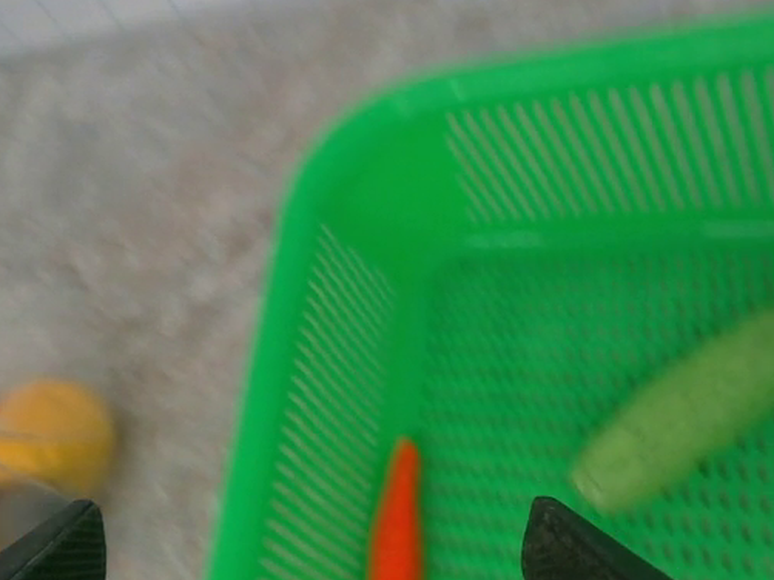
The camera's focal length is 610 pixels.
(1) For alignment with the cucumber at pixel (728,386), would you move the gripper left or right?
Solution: right
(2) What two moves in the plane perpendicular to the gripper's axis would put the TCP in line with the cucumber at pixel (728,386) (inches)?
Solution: right 6.3 inches, then down 2.1 inches
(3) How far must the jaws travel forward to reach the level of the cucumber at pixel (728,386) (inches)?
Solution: around 4.9 inches
